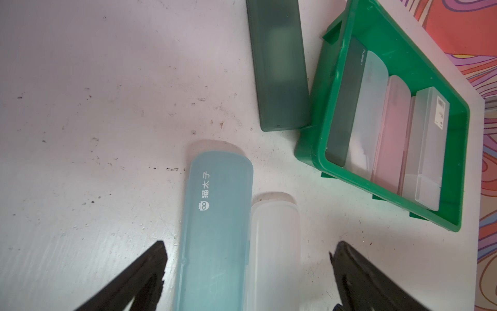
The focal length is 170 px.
The gripper's remaining advance to be level with the blue case at pixel (218, 198) is 9 centimetres.
Measured against the claw, the green storage box at pixel (365, 21) lies right.
The gap between the jaw tips and the pink case at pixel (387, 166) is about 32 centimetres.
From the viewpoint of this photo, the green storage box at pixel (365, 21) is 27 centimetres away.
Relative to the end effector, the blue case at pixel (218, 198) falls on the left.
